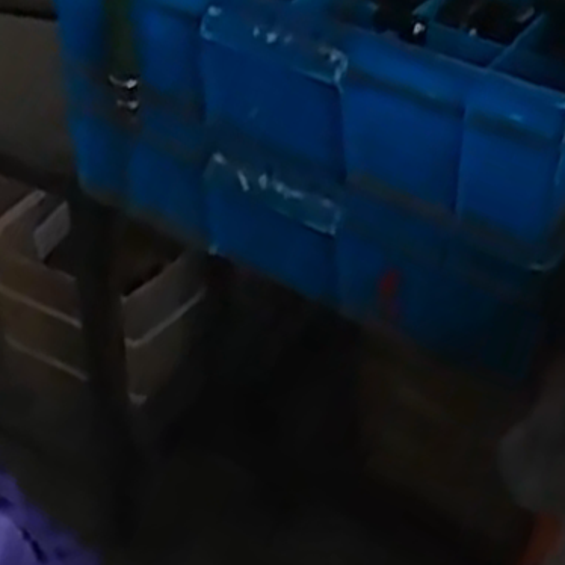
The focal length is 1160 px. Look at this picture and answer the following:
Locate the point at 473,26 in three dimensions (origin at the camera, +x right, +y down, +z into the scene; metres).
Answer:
(0.134, -0.179, 0.795)

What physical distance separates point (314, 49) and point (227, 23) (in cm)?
7.2

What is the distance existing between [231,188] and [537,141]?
10.63 inches

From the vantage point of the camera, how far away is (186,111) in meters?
0.839

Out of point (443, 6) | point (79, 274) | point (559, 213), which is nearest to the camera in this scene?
point (559, 213)

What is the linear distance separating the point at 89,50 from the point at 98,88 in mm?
30

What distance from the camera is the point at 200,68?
2.635 feet

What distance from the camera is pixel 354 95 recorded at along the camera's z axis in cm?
72.4

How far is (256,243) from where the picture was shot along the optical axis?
2.893 feet

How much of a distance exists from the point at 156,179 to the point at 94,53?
0.114m

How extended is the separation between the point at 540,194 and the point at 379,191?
12.2 centimetres

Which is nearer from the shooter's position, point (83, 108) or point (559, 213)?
point (559, 213)

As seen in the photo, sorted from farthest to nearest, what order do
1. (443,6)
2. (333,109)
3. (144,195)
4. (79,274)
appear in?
(79,274), (144,195), (443,6), (333,109)

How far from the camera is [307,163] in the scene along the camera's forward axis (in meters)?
0.787

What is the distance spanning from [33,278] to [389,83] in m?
0.763

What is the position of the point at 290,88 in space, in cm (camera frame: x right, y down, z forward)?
(0.5, -12.7, 75.3)

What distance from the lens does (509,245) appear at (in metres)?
0.718

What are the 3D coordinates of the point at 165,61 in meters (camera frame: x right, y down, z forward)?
(-0.084, -0.159, 0.825)

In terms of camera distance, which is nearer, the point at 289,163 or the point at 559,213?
the point at 559,213

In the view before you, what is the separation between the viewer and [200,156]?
0.853m

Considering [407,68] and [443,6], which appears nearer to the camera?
[407,68]

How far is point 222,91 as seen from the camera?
31.45 inches

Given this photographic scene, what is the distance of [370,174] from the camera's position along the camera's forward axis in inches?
29.42
